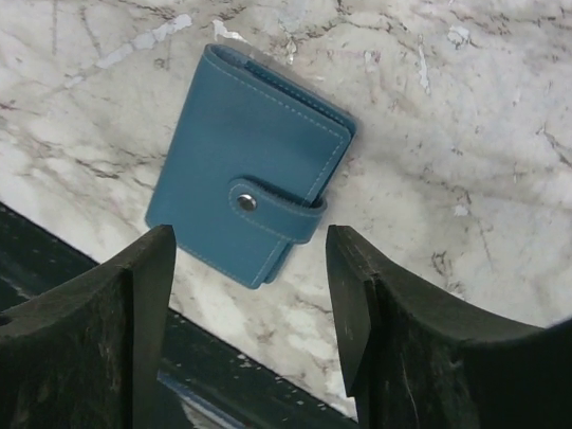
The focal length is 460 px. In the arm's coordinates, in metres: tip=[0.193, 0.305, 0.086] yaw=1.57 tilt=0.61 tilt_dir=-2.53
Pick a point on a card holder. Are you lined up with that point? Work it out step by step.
Card holder: pixel (261, 137)
Where the gripper would land, going straight down: (307, 171)
Gap right in the picture ~ -0.021 m
Gap up in the picture ~ 0.014 m
Picture right, in the arm's axes = (cos(yaw), sin(yaw)) = (cos(1.57), sin(1.57)) = (0.001, 1.000)
Picture up, in the arm's axes = (-sin(yaw), cos(yaw)) = (-1.000, 0.001)
Move = gap right * picture right + gap up * picture up = -0.021 * (0.001, 1.000) + 0.014 * (-1.000, 0.001) = (-0.014, -0.021) m
Target = tip + move = (0.193, 0.305) + (-0.014, -0.021) = (0.179, 0.284) m
Distance to move = sqrt((-0.014)**2 + (-0.021)**2) = 0.025 m
Lined up (within 0.02 m)? 0.025 >= 0.02, so no
